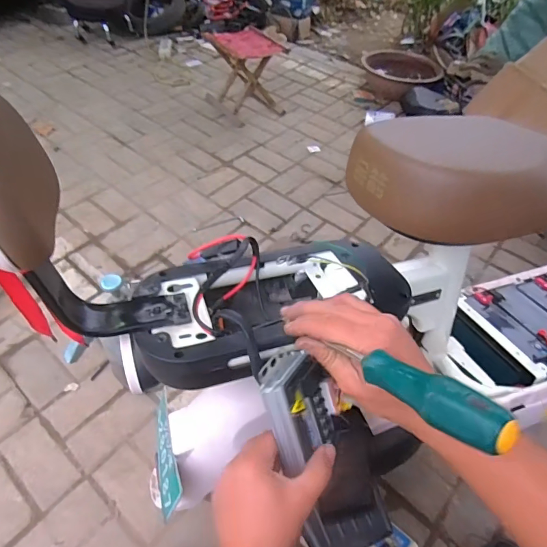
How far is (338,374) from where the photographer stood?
12.78 inches

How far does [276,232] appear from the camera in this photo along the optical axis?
4.306 ft

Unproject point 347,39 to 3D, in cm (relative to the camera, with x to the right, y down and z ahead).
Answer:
(45.4, -144.5, 245.4)

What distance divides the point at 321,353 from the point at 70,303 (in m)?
0.26

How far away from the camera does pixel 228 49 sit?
1.58m

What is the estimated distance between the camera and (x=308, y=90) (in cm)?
194.1

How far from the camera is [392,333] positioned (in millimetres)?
305

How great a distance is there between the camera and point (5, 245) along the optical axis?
278mm

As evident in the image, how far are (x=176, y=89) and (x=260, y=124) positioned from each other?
0.48 metres

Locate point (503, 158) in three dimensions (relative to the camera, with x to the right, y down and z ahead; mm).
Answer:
(275, -137, 475)

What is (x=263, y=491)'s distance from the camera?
33.6cm

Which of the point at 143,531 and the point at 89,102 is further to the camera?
the point at 89,102

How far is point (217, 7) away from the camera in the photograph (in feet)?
7.63

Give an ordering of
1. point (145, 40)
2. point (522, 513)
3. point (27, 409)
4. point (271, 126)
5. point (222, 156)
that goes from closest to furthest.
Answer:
1. point (522, 513)
2. point (27, 409)
3. point (222, 156)
4. point (271, 126)
5. point (145, 40)

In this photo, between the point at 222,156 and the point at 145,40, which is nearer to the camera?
the point at 222,156

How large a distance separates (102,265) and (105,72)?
1284mm

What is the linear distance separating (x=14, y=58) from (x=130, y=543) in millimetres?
2256

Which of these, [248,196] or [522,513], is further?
[248,196]

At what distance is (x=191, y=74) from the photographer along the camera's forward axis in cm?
199.4

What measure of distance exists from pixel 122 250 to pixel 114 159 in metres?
0.48

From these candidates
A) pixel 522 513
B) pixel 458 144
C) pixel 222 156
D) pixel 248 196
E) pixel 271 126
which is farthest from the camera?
pixel 271 126

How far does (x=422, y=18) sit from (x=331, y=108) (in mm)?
1027

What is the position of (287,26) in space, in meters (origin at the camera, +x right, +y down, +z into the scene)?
(0.081, -1.420, 2.284)
